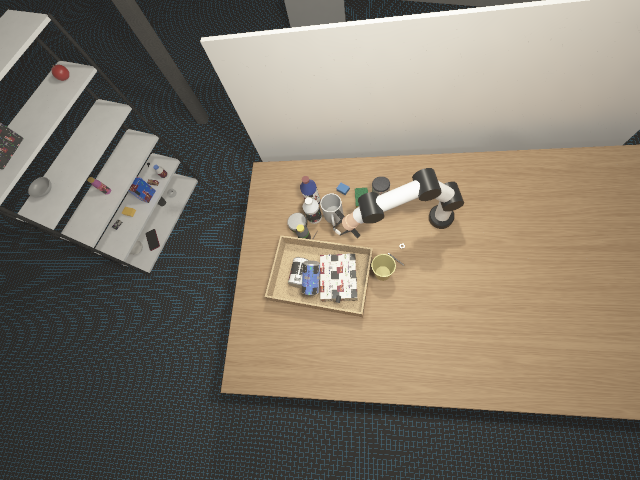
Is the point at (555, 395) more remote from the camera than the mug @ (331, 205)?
no

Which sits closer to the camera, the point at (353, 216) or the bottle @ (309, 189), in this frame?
the point at (353, 216)

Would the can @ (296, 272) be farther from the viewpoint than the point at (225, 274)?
no

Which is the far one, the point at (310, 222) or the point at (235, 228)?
the point at (235, 228)

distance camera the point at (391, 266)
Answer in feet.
approximately 4.2 feet

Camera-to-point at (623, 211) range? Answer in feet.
approximately 4.2 feet

